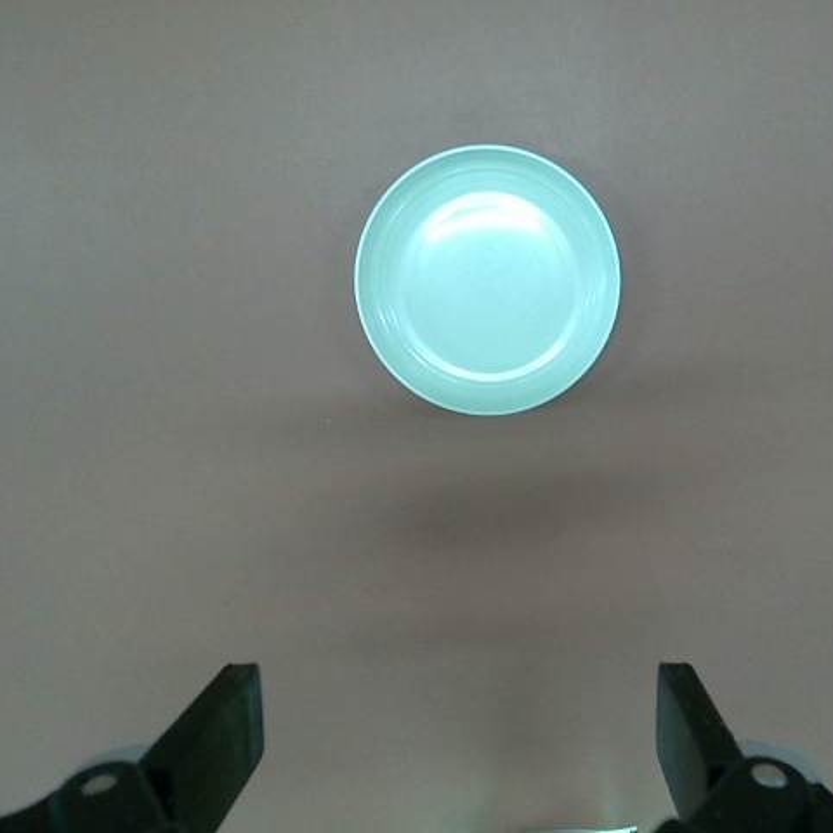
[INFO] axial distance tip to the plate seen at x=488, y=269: 365 millimeters.
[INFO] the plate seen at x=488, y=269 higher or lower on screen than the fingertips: Higher.
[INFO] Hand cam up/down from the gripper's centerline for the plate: Up.
